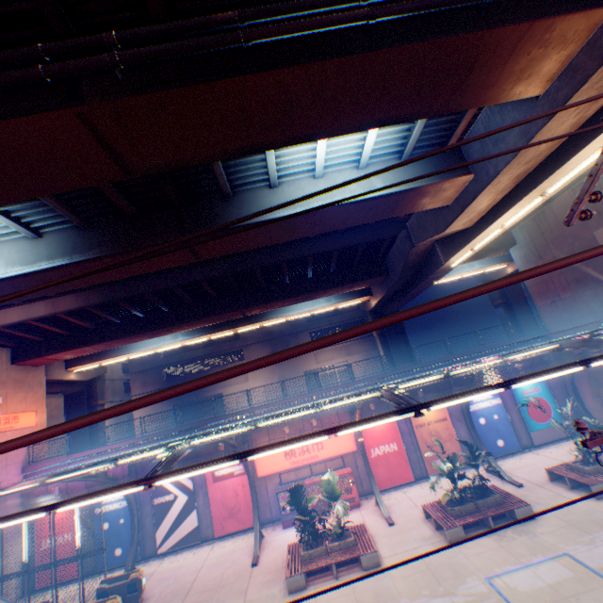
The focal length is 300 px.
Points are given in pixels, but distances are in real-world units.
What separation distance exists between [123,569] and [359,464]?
15484mm

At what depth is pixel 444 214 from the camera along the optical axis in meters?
14.1

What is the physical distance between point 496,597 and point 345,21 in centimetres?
1624

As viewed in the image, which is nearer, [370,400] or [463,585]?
[463,585]

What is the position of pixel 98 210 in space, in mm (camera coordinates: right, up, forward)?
(-7276, 3258, 10805)

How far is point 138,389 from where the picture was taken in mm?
40844

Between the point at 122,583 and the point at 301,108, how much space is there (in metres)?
21.0

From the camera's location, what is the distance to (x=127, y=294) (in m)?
18.5

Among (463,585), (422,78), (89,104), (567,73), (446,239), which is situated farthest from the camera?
(446,239)

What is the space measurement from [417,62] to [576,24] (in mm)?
3645

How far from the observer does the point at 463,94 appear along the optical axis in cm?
781

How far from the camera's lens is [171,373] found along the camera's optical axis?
4244cm

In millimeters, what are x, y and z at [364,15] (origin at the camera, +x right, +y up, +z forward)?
(1236, 5639, 5945)

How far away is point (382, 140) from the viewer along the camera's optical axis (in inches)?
436

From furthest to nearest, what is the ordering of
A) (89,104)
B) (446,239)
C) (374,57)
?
(446,239) > (374,57) > (89,104)

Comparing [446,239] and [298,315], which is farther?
[298,315]

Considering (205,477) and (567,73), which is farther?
(205,477)

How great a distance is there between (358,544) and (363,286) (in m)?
16.2

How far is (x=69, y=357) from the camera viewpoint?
22.5 m

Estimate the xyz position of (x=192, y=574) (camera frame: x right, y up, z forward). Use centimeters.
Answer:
(-561, -1406, 1554)

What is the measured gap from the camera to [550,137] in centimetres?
912

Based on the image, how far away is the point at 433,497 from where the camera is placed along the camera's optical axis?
17.0 m

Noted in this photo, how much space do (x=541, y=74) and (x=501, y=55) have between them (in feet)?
5.95
